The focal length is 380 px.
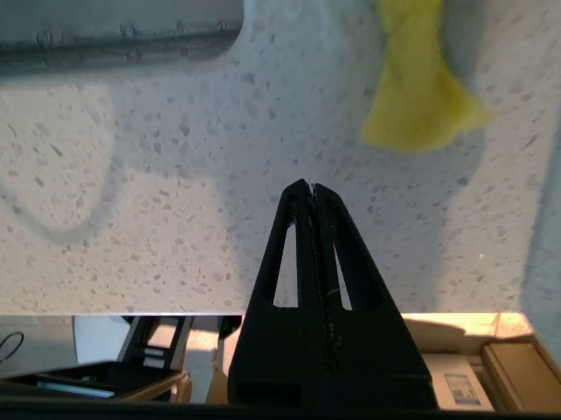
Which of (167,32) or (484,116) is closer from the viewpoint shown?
(484,116)

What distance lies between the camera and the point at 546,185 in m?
0.131

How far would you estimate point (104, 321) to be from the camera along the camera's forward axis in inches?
40.27

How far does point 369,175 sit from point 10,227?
0.476ft

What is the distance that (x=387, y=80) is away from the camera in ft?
0.396

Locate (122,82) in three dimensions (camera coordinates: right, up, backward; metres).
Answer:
(-0.054, 0.044, -0.126)

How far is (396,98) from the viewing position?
0.122m

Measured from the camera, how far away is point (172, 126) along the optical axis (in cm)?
13.1

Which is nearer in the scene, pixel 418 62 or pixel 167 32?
pixel 418 62

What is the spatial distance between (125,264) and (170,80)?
0.256 feet

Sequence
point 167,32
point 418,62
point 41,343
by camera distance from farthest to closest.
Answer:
point 41,343 > point 167,32 > point 418,62

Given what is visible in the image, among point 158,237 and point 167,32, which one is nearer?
point 158,237

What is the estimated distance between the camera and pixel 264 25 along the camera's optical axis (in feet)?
0.386

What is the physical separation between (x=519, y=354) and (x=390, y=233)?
1.320 metres

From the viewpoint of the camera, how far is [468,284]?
0.151 m

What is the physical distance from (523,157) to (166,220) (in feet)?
0.434

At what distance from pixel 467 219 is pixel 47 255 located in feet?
0.557

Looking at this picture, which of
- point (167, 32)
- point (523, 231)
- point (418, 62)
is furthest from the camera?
point (167, 32)

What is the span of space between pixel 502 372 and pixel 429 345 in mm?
213

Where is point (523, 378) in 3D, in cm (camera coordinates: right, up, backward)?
(71.2, -49.5, -109.4)

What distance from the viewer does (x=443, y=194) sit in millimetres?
137

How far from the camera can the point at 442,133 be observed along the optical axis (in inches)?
4.95

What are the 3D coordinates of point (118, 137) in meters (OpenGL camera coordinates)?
(-0.059, 0.026, -0.133)
